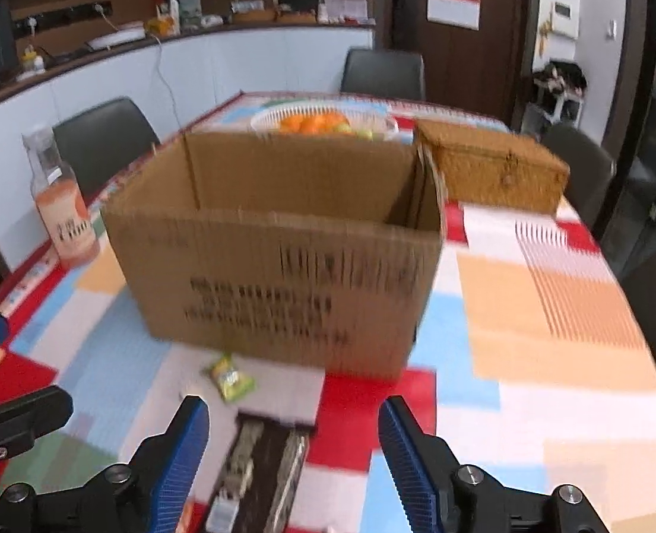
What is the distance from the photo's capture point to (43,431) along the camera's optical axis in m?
0.093

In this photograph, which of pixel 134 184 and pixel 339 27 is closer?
pixel 134 184

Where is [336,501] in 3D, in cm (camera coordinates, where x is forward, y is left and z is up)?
(21.2, -0.9, -15.8)

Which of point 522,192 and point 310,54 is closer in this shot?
point 522,192

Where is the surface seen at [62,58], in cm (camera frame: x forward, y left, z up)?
(105.5, 107.2, 92.8)

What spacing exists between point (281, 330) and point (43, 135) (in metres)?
0.348

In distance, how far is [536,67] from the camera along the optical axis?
174.4 centimetres

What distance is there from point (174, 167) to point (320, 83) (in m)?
1.753

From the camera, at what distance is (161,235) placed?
22.2 centimetres

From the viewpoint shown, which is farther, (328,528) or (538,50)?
(538,50)

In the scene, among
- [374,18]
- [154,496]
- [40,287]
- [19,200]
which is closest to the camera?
[154,496]

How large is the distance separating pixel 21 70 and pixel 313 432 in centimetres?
160.8

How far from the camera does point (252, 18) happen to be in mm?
1690

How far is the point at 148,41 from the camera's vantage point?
1216mm

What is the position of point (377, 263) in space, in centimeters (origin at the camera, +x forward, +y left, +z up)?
(20.9, -2.8, 0.2)

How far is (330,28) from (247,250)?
1870 mm

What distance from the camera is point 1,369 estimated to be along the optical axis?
0.862 feet

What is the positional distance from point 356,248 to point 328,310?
0.056 meters

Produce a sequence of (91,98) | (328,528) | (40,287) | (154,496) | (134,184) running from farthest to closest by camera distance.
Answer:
(91,98) → (40,287) → (134,184) → (328,528) → (154,496)

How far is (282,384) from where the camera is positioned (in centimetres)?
28.6

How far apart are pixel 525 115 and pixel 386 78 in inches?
41.88

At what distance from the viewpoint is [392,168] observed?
0.318 meters

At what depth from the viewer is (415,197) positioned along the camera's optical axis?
12.62 inches
